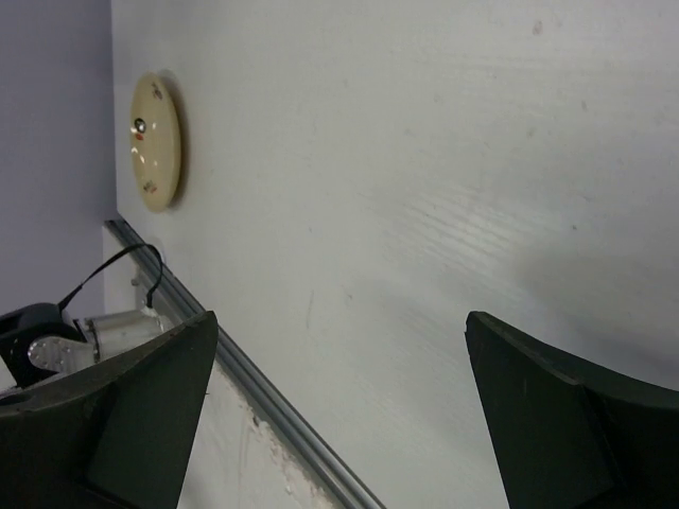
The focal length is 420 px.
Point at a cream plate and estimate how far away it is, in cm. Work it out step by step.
Pixel: (154, 126)
Edge pixels: (151, 73), (159, 211)
Size in the image = sqrt((159 - 151)^2 + (211 - 73)^2) = 138 px
Real size ≈ 14.8 cm
Depth = focal length * real size / size in the image = 420 * 14.8 / 138 = 45.0 cm
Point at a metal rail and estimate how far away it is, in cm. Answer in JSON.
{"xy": [286, 421], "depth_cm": 33.3}
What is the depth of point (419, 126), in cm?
20.1
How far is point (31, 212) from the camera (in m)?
0.650
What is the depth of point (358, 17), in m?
0.224
